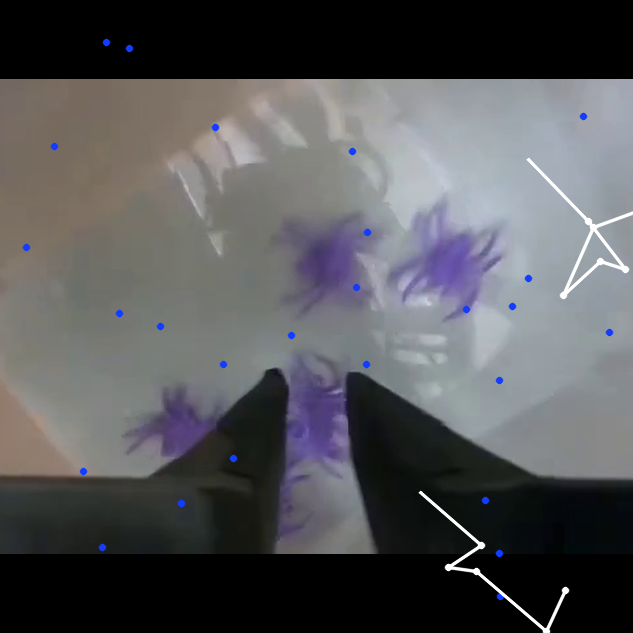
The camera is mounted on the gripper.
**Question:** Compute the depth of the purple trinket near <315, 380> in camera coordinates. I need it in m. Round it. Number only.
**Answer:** 0.14

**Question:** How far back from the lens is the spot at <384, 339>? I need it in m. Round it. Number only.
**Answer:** 0.14

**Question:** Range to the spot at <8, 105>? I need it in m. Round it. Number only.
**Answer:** 0.11

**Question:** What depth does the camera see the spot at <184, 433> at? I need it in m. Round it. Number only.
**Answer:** 0.14

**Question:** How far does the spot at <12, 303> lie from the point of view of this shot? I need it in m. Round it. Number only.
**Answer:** 0.12

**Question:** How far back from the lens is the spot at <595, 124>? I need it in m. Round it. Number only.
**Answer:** 0.13

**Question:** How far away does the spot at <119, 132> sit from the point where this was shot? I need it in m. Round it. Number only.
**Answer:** 0.12

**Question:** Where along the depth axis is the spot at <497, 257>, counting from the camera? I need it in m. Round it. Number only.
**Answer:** 0.14

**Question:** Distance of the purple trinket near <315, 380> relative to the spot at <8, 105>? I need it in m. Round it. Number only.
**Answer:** 0.12

